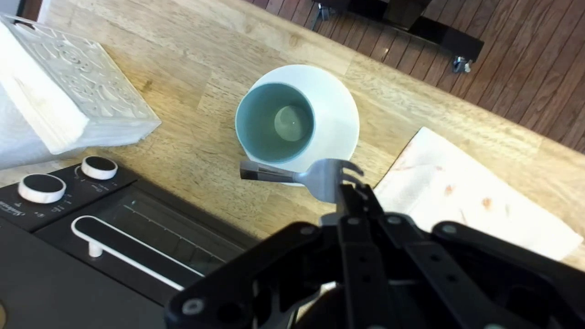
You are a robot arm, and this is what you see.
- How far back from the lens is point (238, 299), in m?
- 0.088 m.
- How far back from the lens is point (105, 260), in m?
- 0.339 m.
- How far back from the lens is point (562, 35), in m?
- 1.281 m.
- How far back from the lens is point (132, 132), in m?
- 0.455 m.
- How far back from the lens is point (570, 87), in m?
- 1.306 m.
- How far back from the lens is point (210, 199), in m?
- 0.530 m.
